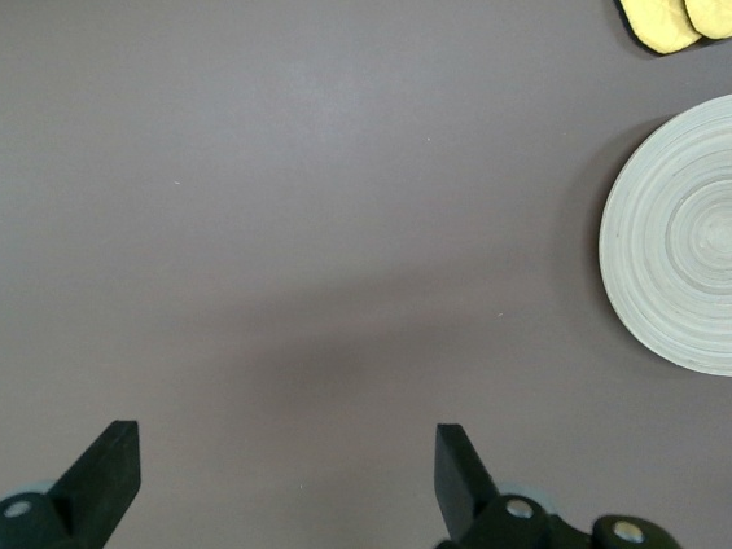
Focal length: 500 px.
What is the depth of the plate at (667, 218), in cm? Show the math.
Physical size ≈ 25.4 cm
Edge pixels: (665, 124), (665, 358)
Size in the image = 358 - 124 = 234 px
Depth = focal length · physical size / size in the image = 500 · 25.4 / 234 = 54.3 cm
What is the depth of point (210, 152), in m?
0.552
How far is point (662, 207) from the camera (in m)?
0.526
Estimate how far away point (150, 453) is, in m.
0.600
